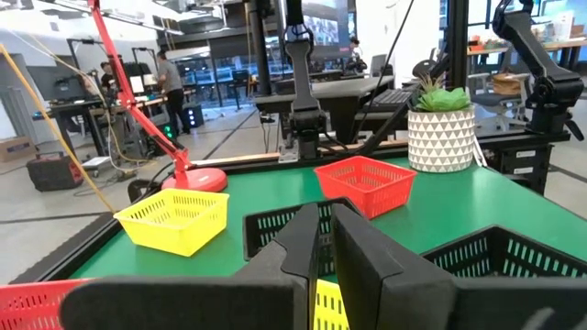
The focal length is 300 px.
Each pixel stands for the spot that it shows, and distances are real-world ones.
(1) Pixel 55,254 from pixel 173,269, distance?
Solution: around 2.35 m
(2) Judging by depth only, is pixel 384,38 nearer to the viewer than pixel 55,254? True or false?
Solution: false
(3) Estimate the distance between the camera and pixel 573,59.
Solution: around 3.61 m
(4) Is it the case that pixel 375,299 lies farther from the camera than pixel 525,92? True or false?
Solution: false
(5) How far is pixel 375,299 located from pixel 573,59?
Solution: around 5.10 m
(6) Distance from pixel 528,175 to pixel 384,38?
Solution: around 5.00 m
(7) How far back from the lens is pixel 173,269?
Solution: around 0.41 m
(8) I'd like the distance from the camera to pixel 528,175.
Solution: around 0.75 m
